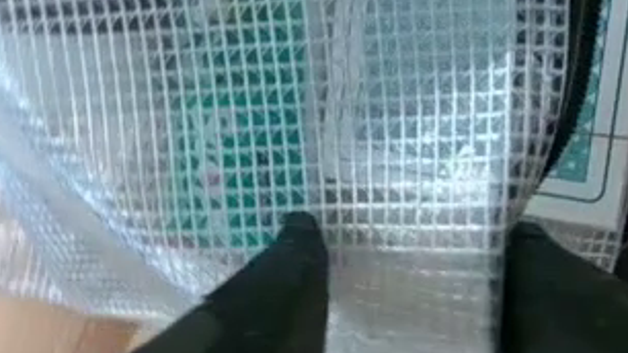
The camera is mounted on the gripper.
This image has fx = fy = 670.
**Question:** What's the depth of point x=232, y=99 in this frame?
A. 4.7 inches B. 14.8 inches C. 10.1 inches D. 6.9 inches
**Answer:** A

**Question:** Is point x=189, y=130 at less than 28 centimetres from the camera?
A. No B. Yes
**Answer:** B

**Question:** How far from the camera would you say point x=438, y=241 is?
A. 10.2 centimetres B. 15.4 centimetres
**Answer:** A

